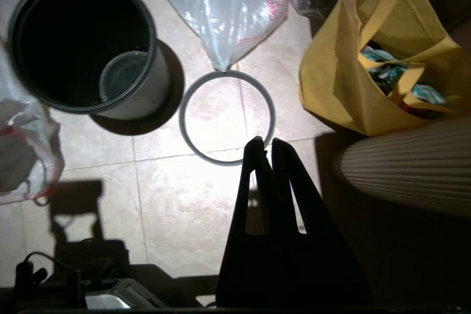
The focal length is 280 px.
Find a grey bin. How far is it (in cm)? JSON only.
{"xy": [55, 44], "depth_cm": 61.8}
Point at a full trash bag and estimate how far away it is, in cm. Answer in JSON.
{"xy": [8, 153], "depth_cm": 70.6}
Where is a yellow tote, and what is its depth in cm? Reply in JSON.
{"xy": [338, 74], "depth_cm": 58.7}
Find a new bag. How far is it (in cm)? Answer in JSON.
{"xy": [229, 30], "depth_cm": 70.2}
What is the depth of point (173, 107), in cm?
74.0
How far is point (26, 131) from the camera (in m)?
0.66
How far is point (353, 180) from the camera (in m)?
0.62
